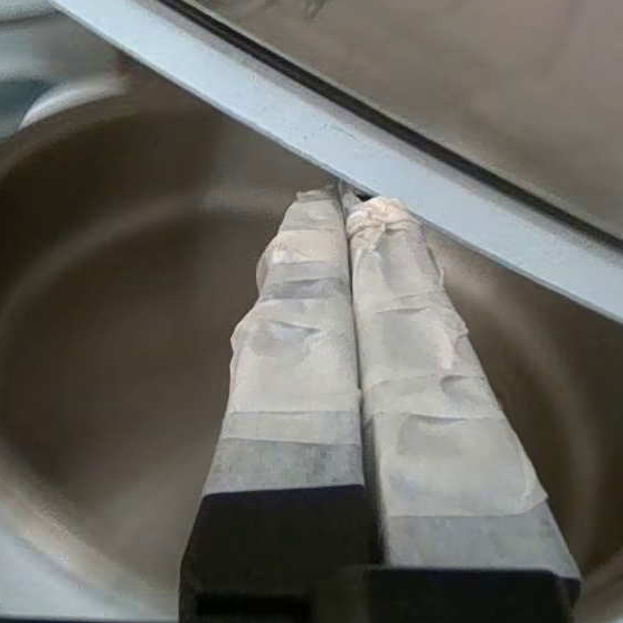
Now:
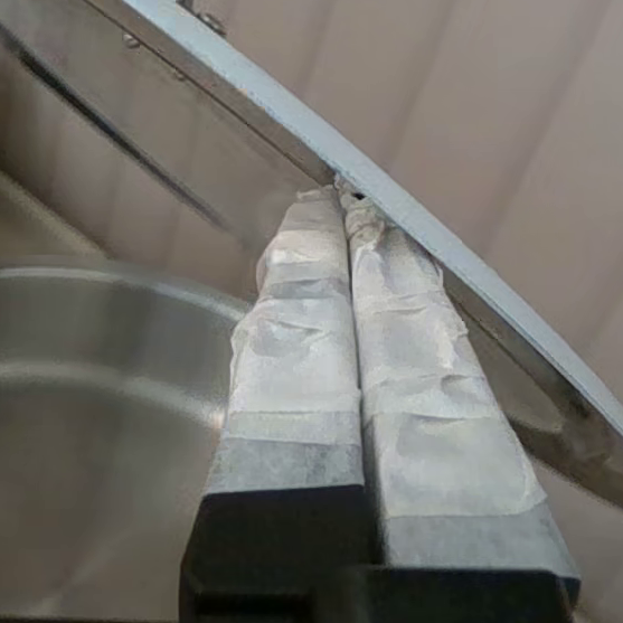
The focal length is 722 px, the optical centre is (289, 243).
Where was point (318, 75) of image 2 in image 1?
out of view
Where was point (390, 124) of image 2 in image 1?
out of view
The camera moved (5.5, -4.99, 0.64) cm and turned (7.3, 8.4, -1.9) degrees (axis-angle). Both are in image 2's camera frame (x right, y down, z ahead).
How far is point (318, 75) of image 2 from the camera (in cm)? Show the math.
Same point in image 1: out of view, so can't triangulate
Depth by eye: about 46.0 cm
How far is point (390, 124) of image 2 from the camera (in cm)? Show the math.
Same point in image 1: out of view, so can't triangulate
Depth by eye: about 43.8 cm
